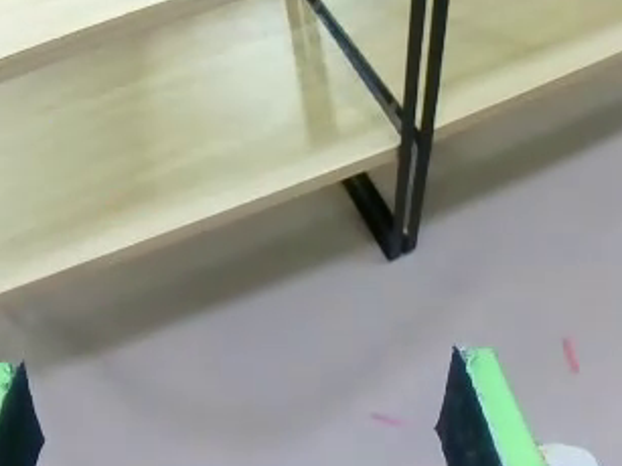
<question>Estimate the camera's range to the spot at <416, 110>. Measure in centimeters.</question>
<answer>47.5 cm.</answer>
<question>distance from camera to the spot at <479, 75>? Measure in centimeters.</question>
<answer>I'd say 53.1 cm.</answer>
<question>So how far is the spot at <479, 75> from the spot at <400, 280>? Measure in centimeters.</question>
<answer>approx 19.0 cm</answer>
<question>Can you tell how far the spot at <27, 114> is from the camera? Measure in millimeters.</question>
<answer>Looks like 533 mm.</answer>
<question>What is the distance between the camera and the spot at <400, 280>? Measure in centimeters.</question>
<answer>Looks like 62.7 cm.</answer>
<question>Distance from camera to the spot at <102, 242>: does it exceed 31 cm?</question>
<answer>yes</answer>
